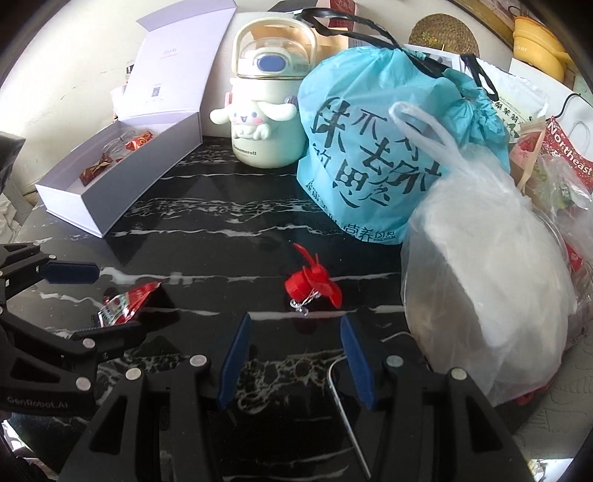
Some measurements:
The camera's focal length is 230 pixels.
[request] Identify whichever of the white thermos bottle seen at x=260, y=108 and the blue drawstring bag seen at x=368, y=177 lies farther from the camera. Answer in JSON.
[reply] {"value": "white thermos bottle"}
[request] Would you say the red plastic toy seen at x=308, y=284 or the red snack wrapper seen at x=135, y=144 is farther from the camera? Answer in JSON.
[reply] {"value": "red snack wrapper"}
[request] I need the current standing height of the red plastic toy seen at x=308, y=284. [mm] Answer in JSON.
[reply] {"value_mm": 28}
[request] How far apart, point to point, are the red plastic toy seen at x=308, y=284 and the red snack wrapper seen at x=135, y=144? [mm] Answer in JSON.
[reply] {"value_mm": 352}
